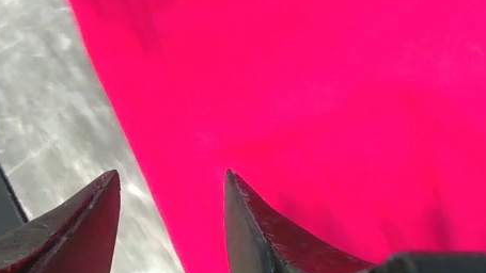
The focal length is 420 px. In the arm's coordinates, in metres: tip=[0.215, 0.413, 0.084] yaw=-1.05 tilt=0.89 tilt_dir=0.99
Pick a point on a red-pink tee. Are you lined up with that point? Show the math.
Red-pink tee: at (315, 36)
Where the gripper would land if lowered straight down: (236, 156)
Gap right in the image ≈ 0.036 m
Gap up in the image ≈ 0.054 m
Image right, in the arm's axes = (cos(yaw), sin(yaw)) = (cos(-1.05), sin(-1.05)) = (0.498, -0.867)
Image up, in the arm's axes = (-sin(yaw), cos(yaw)) = (0.867, 0.498)
Move = gap right · image right + gap up · image up = 0.036 · (0.498, -0.867) + 0.054 · (0.867, 0.498) = (0.065, -0.004) m
Goal = tip + move = (0.215, 0.413) + (0.065, -0.004) = (0.280, 0.409) m
Distance to move = √(0.065² + (-0.004)²) = 0.065 m
Lined up (within 0.02 m)? 0.065 ≥ 0.02, so no
